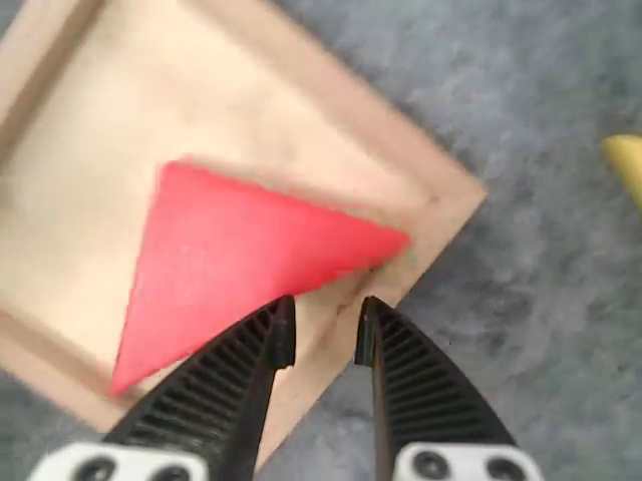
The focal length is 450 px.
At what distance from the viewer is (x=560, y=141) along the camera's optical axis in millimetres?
128

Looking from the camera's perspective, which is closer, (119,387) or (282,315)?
(282,315)

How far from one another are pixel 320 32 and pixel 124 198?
71 mm

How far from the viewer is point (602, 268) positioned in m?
0.14

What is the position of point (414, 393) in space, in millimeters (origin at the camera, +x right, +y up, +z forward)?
(17, -30, 90)

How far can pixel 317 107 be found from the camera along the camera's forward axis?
0.12 m

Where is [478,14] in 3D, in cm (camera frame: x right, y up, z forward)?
(4.0, 6.1, 12.2)

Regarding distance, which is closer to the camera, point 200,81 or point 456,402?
point 456,402

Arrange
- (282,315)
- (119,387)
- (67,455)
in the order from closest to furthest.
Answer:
(67,455) < (282,315) < (119,387)

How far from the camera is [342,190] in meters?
0.13

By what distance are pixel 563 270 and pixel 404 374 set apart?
0.07 m

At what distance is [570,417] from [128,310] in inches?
5.45

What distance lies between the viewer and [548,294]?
0.14 metres

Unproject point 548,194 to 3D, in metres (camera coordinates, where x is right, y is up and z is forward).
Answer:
(0.063, 0.013, 0.131)

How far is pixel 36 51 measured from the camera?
0.376ft

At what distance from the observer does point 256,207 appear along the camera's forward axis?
0.401 feet

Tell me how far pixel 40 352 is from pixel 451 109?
0.14m

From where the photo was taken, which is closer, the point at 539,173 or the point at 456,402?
the point at 456,402

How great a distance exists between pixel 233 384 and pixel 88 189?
74 mm

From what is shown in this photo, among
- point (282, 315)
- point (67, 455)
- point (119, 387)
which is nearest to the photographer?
point (67, 455)

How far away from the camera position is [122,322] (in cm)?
13.5

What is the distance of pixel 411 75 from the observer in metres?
0.12
